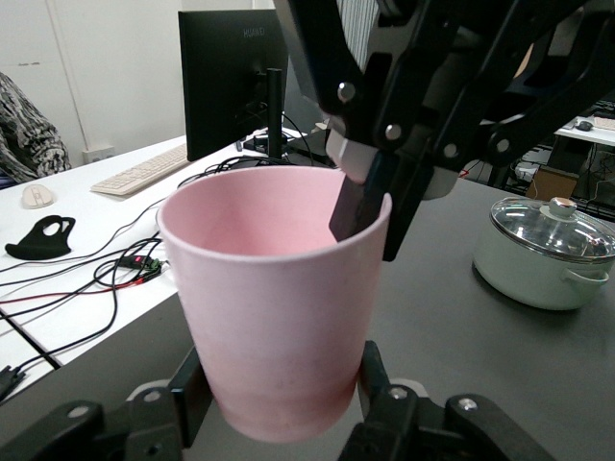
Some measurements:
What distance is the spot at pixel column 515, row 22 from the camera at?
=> 10.0 cm
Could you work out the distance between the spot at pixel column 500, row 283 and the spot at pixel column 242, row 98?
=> 76.1 cm
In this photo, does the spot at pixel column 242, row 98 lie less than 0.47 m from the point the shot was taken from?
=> nope
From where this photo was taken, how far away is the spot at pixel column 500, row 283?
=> 74.6 cm
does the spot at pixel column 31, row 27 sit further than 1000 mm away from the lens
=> yep
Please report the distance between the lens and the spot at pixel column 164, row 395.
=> 11.5 cm
